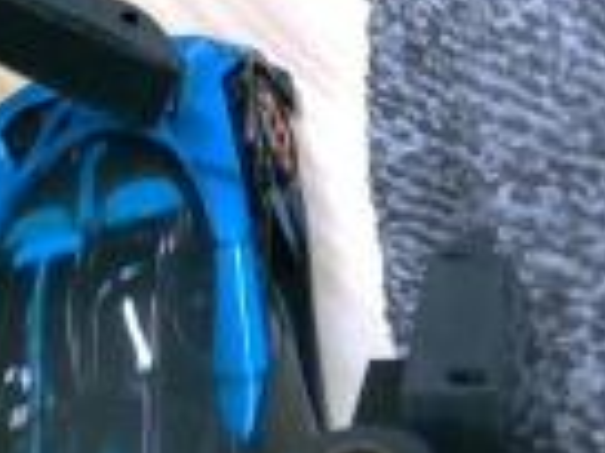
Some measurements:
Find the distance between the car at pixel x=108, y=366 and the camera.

154 millimetres

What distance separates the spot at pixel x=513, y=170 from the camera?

84 millimetres

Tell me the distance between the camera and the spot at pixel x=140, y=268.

164 millimetres

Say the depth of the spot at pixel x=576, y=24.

84 millimetres

